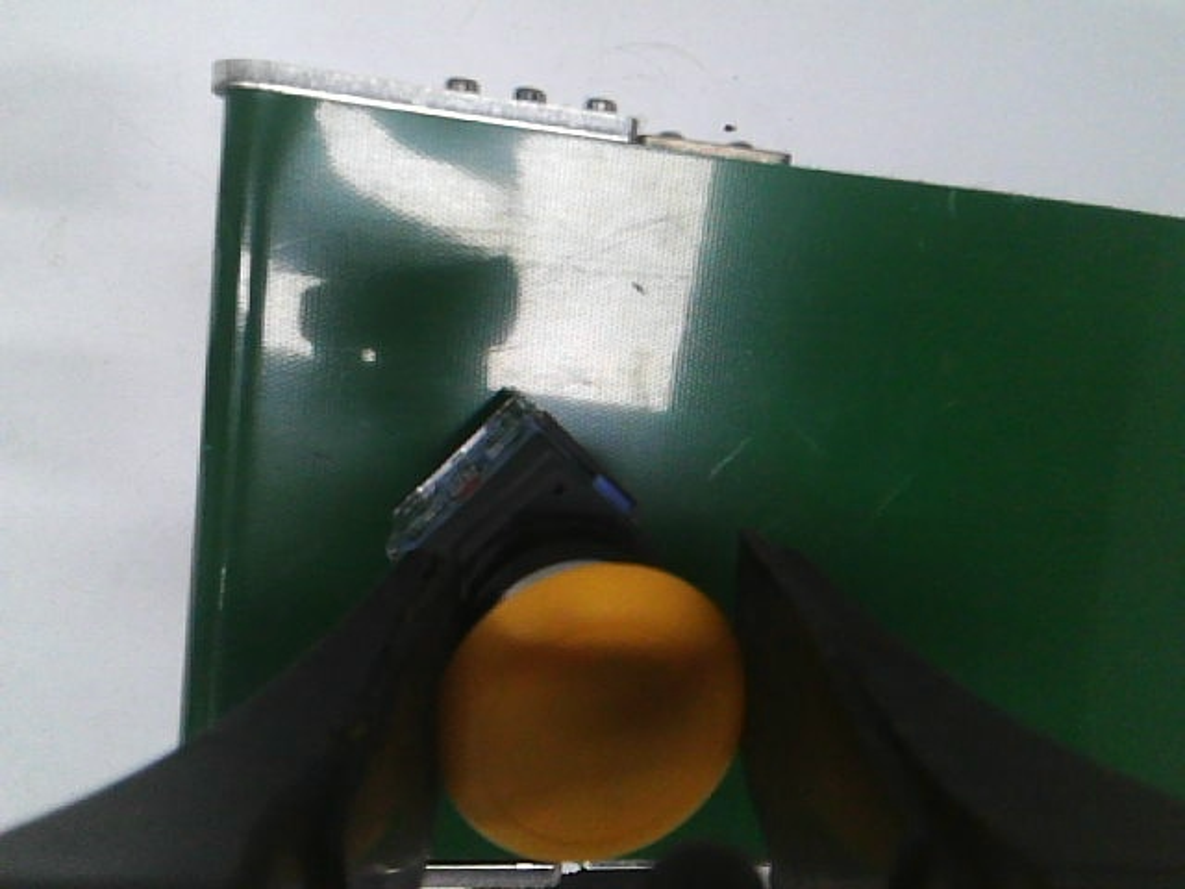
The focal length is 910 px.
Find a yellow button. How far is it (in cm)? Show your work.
Location: (595, 693)
Edge pixels: (441, 712), (741, 712)
Size in the image = 741 - 441 = 300 px
Actual size ≈ 3.7 cm
Distance = focal length · actual size / size in the image = 910 · 3.7 / 300 = 11.2 cm
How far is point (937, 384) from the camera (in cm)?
19.6
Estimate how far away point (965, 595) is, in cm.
20.2
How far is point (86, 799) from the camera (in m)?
0.066
